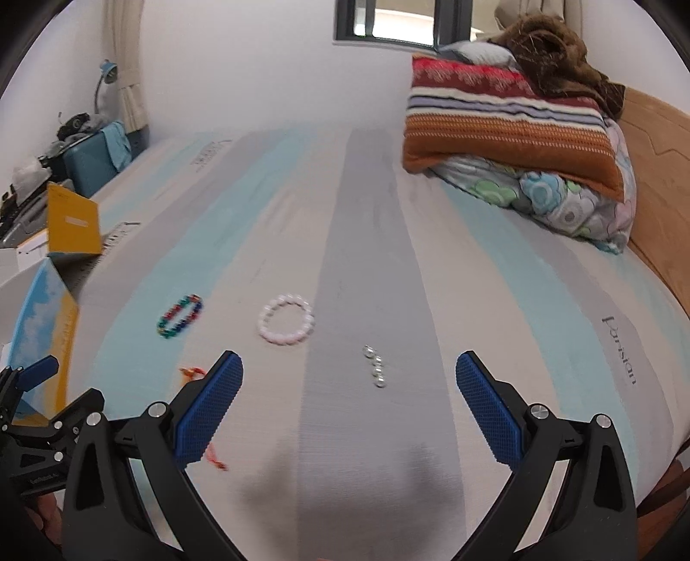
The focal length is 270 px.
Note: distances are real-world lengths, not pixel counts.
I'd like to know the distance between the spot at pixel (435, 400) and the spot at pixel (149, 240). Reply in plain English.
Roughly 572 mm.
Depth-wise, the spot at pixel (541, 354) or the spot at pixel (386, 505): which comes first? Reply in plain English.
The spot at pixel (386, 505) sits closer.
Depth estimate for the silver beads at (376, 366), please. Reply in plain English.
Its depth is about 263 mm.
